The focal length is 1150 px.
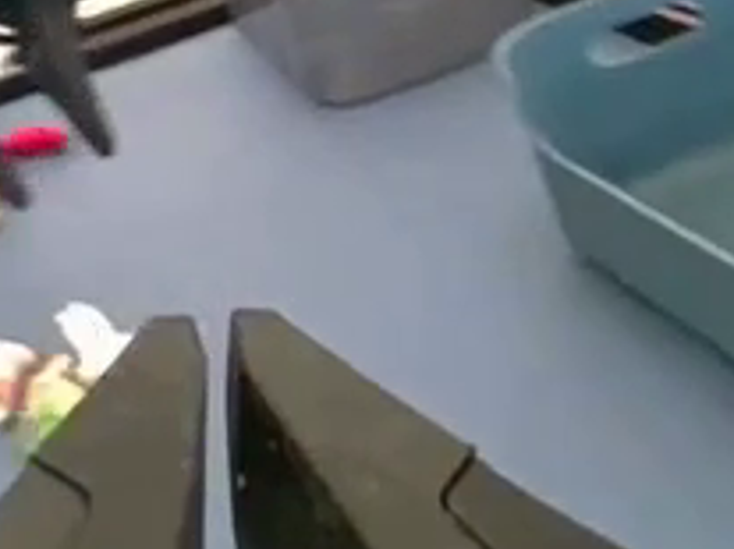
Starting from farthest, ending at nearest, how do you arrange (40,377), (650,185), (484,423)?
1. (650,185)
2. (40,377)
3. (484,423)

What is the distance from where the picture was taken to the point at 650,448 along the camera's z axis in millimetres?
372

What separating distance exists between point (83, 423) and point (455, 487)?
0.081ft

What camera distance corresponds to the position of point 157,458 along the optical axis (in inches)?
2.88

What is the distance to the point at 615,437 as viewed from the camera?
0.377m

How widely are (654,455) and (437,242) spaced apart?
0.484 feet

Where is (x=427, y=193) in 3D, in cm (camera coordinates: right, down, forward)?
(2.4, -3.7, 52.6)

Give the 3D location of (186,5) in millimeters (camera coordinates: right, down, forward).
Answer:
(-125, -188, 784)

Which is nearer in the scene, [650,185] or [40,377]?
[40,377]

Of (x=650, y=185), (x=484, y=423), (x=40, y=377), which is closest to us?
(x=484, y=423)

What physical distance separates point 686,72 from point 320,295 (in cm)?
16.5

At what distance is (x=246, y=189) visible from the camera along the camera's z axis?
0.560 metres

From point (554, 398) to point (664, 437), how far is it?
0.036m

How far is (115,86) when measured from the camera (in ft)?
2.340

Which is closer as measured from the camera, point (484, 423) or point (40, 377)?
point (484, 423)

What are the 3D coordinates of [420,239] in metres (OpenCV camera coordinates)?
(0.019, -0.015, 0.493)

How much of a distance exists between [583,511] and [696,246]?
8.5 cm

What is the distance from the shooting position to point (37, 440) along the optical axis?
1.340 feet

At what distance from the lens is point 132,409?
0.080 metres

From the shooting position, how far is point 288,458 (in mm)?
81

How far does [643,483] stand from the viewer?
360 mm

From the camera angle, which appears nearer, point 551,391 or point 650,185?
point 551,391

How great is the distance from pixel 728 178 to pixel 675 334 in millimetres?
97
